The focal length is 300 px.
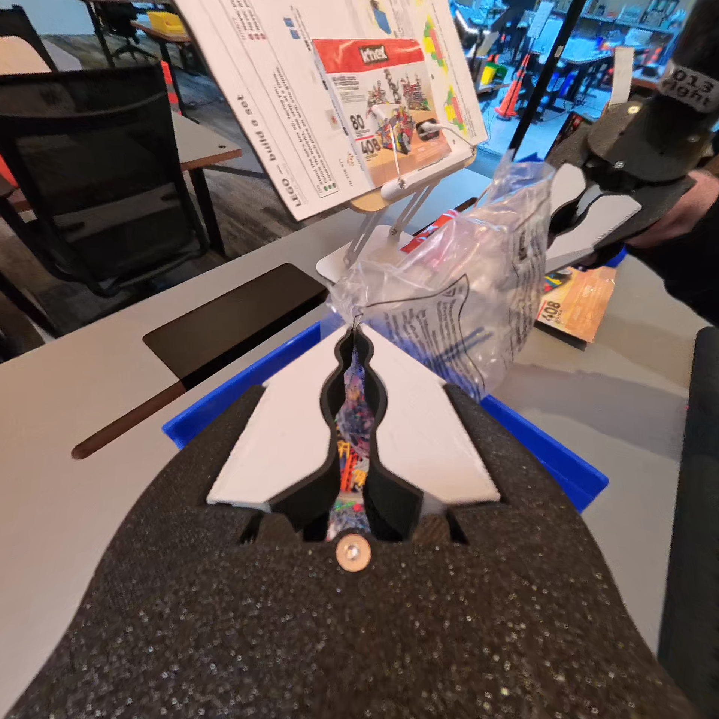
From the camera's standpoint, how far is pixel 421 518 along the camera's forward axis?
0.199 feet

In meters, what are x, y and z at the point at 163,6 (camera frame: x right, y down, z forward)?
(-2.528, -4.551, 3.890)

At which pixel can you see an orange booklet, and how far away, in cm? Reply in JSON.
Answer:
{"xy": [575, 307], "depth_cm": 50.1}

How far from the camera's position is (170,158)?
1047mm

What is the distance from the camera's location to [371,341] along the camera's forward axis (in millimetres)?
118

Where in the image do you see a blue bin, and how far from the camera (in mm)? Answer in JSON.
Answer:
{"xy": [249, 373], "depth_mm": 265}

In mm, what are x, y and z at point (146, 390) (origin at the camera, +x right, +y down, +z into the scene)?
(-249, 36, 352)

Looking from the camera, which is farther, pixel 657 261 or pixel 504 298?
pixel 657 261

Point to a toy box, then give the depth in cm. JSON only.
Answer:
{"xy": [350, 117], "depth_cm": 32.7}

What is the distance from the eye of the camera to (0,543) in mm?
253

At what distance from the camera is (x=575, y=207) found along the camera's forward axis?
0.760 feet

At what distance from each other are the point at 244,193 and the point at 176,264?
1.65 meters

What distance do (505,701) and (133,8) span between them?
674.9cm

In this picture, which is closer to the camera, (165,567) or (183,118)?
(165,567)

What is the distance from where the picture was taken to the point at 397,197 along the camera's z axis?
1.222 ft

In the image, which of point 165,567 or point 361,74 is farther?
point 361,74

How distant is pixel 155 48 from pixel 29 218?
5736 millimetres

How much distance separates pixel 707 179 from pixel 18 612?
64.1 cm

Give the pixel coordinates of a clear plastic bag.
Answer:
[447, 280]

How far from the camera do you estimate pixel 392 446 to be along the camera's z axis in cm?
7.5

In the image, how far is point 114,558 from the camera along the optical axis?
5.4 centimetres
